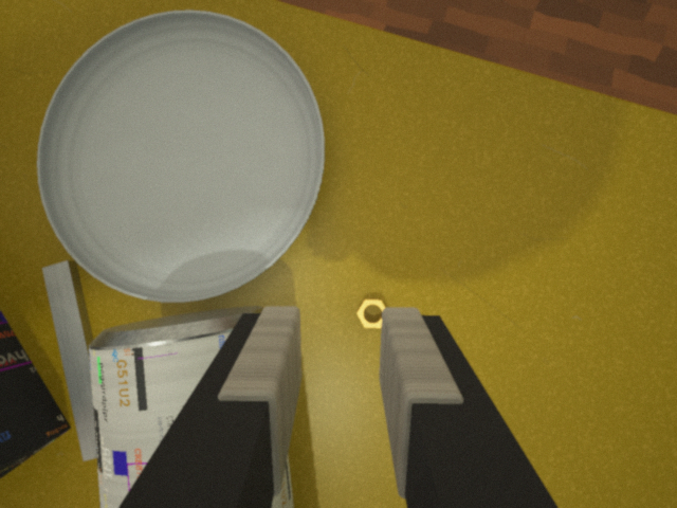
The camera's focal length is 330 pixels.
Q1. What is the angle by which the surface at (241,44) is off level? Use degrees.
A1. 30

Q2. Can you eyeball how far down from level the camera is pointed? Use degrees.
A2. 85

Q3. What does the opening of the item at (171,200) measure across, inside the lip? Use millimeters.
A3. 140

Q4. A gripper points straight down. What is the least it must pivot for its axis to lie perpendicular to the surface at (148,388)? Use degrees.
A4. 6

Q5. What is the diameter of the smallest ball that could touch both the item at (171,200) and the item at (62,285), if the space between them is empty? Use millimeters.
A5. 10

